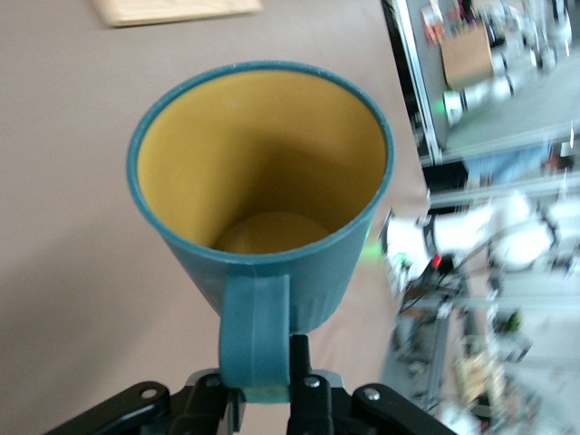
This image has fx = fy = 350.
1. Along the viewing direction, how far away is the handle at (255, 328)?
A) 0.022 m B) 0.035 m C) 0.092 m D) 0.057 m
C
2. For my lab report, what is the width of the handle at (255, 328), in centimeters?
1.8 cm
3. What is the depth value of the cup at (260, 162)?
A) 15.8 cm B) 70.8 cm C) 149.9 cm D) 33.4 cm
A
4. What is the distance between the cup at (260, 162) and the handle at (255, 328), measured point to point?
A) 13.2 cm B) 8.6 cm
B
